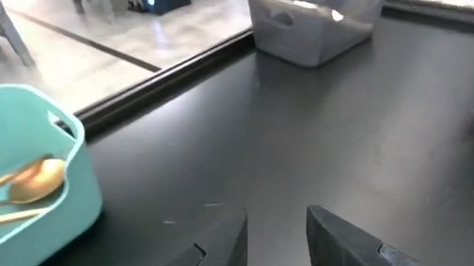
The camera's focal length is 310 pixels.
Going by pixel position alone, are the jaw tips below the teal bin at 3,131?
yes

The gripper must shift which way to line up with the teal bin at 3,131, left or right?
left

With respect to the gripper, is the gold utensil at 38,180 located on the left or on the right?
left

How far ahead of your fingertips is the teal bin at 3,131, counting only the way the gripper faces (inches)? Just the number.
6.9

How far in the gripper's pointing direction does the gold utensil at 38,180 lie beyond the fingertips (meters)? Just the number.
0.151

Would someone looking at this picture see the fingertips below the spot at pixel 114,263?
no

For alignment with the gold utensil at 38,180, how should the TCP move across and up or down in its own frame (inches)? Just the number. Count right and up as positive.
(-7.8, -1.9)

